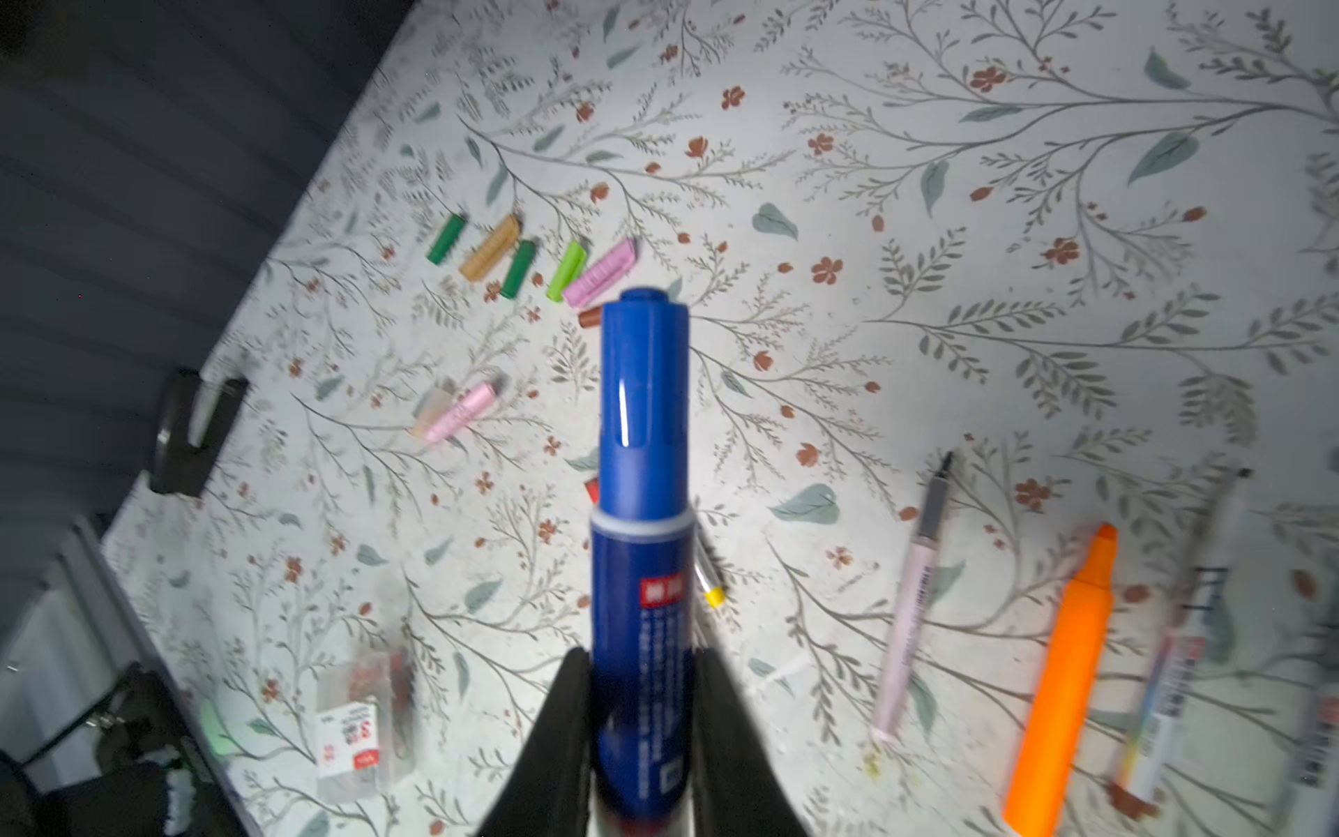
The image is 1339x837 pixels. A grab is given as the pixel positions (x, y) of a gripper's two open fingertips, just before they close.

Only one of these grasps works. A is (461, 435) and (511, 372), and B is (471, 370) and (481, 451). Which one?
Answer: B

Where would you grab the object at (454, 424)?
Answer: [[457, 473], [467, 366]]

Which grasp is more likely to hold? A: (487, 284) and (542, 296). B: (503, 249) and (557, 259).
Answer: A

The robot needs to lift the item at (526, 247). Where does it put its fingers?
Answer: [[494, 325], [545, 221]]

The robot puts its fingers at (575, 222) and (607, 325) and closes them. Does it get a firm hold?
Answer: No

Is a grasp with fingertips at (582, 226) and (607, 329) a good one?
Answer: No

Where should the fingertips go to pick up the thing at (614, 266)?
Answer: [[544, 307], [645, 243]]

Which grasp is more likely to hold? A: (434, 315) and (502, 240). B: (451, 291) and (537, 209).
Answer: B

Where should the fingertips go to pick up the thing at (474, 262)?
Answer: [[460, 287], [530, 215]]

